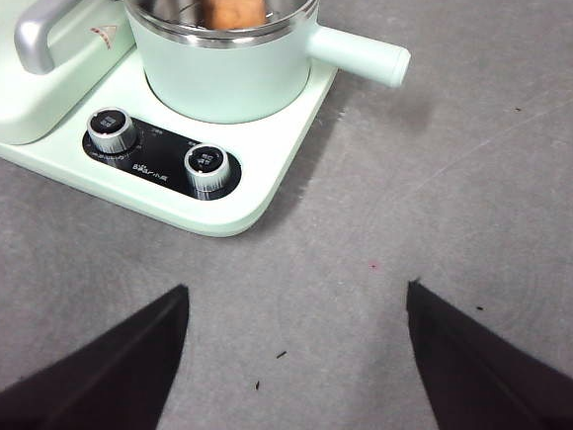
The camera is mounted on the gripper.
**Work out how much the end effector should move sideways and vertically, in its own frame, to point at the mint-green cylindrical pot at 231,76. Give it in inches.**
Go 2.0 inches to the left and 1.2 inches up.

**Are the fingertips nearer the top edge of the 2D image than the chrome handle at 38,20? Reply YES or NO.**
NO.

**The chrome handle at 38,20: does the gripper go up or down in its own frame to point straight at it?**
In the gripper frame, the vertical direction toward the chrome handle at 38,20 is up.

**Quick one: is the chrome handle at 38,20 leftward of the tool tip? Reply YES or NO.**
YES

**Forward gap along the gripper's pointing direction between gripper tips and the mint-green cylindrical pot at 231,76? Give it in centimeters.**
24.4 centimeters in the pointing direction.

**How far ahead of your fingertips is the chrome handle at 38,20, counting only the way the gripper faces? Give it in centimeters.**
Roughly 25.4 centimeters.

